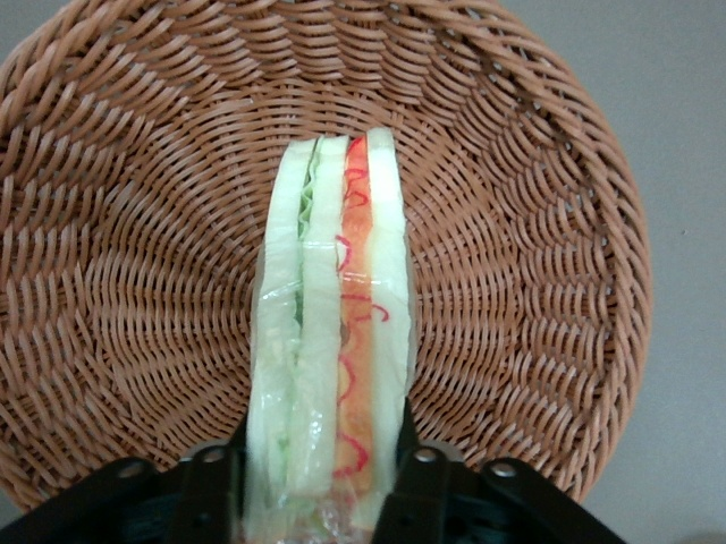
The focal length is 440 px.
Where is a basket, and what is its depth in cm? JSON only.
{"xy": [124, 227], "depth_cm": 21.0}
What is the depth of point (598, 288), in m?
0.19
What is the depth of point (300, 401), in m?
0.13
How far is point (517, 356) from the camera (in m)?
0.23
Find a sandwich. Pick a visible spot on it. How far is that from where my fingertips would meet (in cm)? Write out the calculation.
Where the fingertips would meet: at (333, 418), depth ≈ 16.3 cm
Sandwich: at (334, 306), depth ≈ 13.6 cm
Forward = object depth − fingertip depth = 13.6 − 16.3 = -2.7 cm
Right of the fingertips ≈ 0.2 cm
Down from the fingertips ≈ -4.4 cm
Total distance = √(forward² + right² + down²) = √((-2.7)² + 0.2² + (-4.4)²) = 5.2 cm
